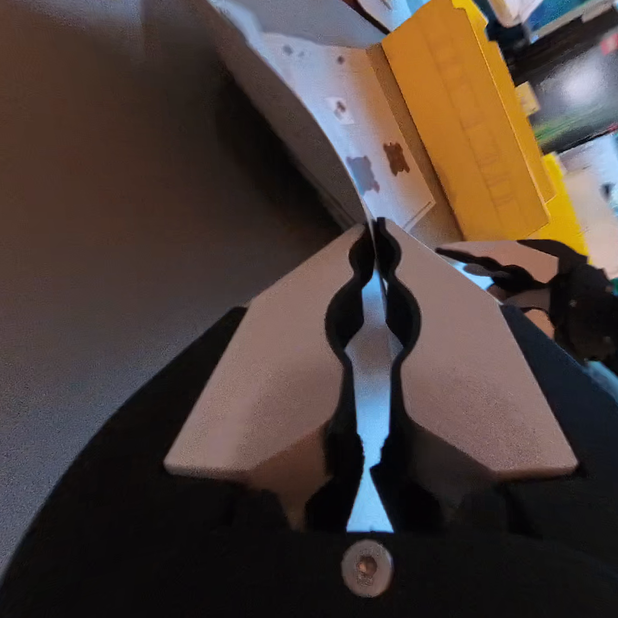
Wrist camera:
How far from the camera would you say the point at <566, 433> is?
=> Somewhere near 6.5 cm.
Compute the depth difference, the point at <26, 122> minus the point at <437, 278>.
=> Roughly 6.4 cm farther from the camera.
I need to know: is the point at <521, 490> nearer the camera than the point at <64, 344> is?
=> Yep
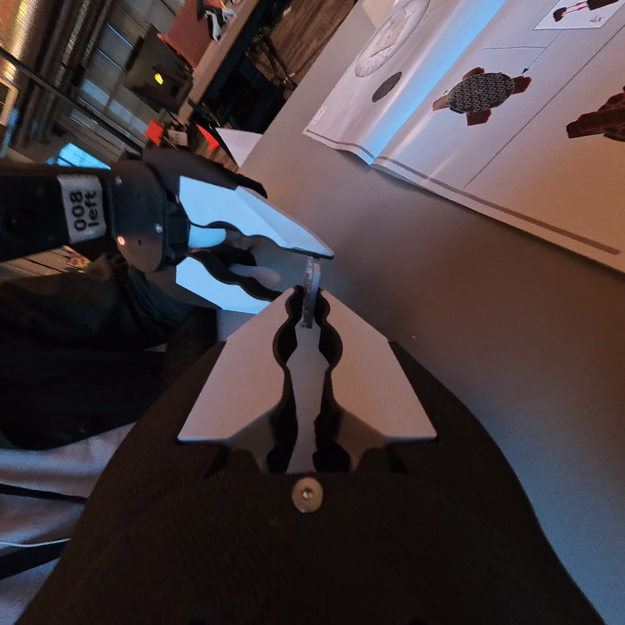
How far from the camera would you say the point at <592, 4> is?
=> Somewhere near 14.4 cm.
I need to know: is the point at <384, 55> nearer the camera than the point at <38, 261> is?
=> Yep
